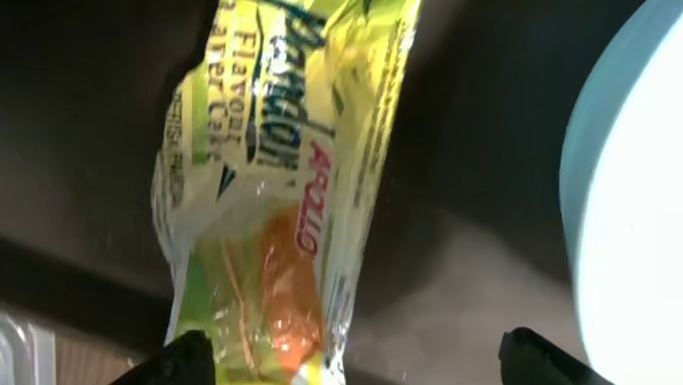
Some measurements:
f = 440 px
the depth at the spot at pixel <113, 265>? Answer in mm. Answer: 139 millimeters
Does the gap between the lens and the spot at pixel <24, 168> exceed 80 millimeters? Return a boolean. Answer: true
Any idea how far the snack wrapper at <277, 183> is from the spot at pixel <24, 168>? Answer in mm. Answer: 83 millimeters
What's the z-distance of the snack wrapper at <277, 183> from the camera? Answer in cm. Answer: 10.3 centimeters
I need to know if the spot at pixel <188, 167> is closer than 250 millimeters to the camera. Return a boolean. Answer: true
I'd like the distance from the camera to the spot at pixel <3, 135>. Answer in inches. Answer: 5.0 inches
